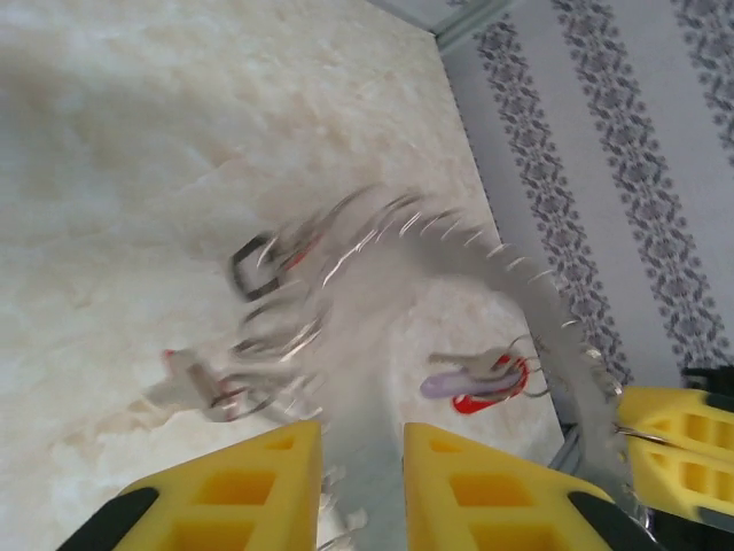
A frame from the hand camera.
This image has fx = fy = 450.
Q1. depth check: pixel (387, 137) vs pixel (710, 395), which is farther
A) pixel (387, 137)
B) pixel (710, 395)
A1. A)

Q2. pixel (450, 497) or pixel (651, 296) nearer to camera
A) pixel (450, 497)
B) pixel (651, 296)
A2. A)

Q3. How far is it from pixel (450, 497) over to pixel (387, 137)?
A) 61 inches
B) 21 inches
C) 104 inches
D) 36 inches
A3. B)

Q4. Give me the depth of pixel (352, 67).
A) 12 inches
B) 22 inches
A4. B)

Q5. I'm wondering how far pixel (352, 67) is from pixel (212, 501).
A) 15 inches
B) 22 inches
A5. B)

